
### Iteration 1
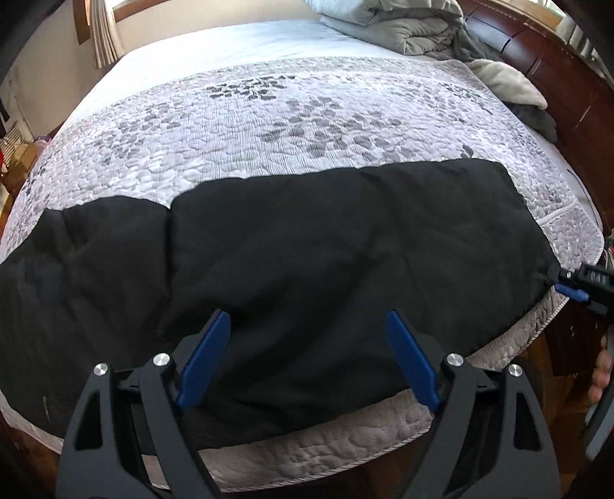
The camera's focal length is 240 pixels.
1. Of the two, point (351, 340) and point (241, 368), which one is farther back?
point (351, 340)
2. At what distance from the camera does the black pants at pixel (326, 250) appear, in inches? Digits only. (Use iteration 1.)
6.5

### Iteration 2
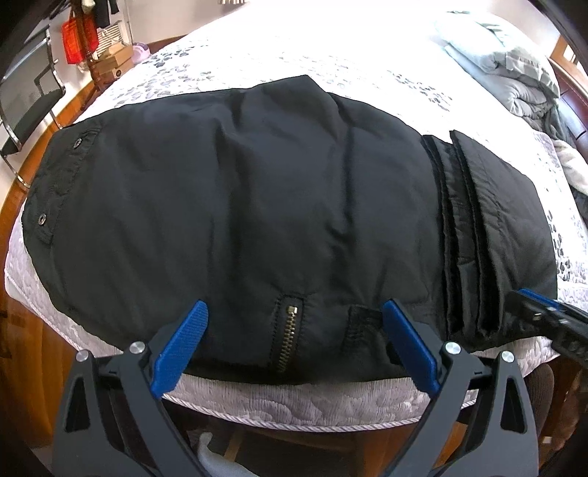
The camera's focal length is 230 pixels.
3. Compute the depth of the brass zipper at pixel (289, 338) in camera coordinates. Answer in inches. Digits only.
4.2
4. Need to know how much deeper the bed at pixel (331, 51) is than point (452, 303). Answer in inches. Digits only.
10.1
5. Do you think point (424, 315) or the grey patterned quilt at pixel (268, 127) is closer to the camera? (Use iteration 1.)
point (424, 315)

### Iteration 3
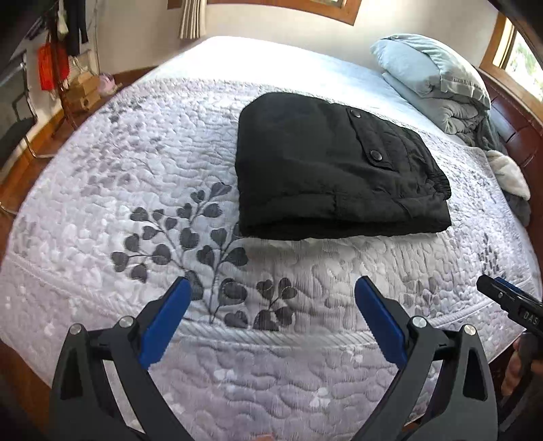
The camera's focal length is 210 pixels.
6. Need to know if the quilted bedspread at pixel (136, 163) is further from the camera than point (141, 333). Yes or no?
Yes
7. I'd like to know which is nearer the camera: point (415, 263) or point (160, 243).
point (160, 243)
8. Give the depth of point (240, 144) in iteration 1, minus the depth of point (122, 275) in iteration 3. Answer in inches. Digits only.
4.1
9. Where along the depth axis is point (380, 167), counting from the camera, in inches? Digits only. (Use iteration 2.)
6.0
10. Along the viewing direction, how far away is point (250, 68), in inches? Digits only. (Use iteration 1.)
17.3
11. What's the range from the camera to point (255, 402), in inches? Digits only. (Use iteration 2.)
4.9
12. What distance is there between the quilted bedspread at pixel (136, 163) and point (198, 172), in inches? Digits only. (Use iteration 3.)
4.0
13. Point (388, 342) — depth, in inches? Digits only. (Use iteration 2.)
4.4
